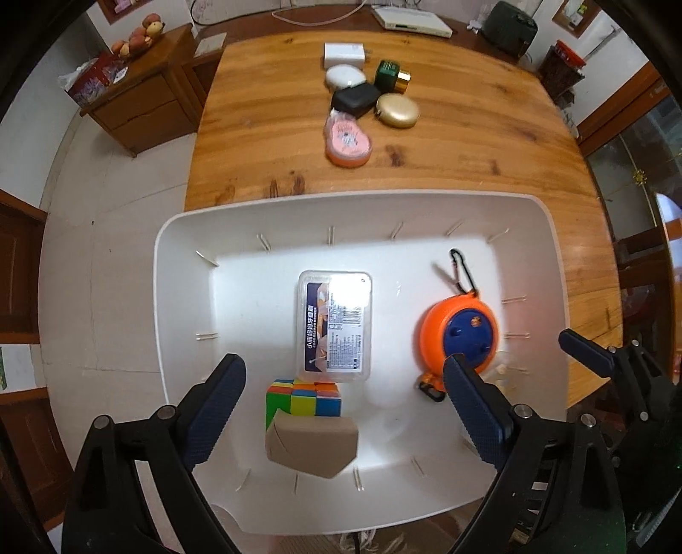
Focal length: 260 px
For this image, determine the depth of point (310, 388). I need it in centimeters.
19.2

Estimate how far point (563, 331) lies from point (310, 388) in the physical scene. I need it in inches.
7.9

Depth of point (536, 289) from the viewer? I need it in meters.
0.193

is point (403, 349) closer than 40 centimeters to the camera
yes

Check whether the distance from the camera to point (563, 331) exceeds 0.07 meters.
yes

